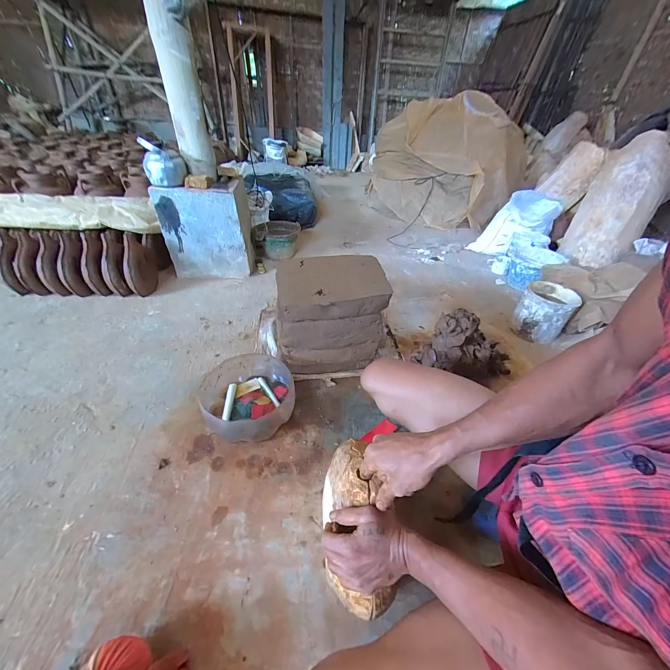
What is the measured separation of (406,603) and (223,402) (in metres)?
0.616

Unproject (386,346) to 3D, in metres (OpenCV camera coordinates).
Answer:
(0.190, 0.041, 1.043)

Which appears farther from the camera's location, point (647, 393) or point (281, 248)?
point (281, 248)

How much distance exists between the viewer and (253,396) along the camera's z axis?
0.824 m

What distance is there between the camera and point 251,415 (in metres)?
0.777

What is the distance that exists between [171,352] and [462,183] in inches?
79.00

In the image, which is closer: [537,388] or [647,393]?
[647,393]

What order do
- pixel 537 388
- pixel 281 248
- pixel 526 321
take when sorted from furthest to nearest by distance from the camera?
1. pixel 281 248
2. pixel 526 321
3. pixel 537 388

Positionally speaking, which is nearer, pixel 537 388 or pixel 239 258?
pixel 537 388

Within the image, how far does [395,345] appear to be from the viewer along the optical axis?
1.053 m

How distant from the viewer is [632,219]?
4.141 feet

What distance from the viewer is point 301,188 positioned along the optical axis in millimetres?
2079

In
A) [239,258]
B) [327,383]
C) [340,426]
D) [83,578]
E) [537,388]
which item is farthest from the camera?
[239,258]

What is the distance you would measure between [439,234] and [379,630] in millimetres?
1964

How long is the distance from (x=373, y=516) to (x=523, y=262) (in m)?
1.349

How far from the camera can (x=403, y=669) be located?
12.10 inches

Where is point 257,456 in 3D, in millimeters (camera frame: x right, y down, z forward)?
(-194, 308, 719)

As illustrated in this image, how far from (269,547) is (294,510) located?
82 mm

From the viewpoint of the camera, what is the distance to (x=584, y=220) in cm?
137.8

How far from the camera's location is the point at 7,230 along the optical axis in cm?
116.4

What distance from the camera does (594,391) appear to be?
31.8 centimetres

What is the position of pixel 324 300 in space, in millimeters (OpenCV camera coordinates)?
(-27, -87, 725)

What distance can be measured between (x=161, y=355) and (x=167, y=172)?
73.1cm
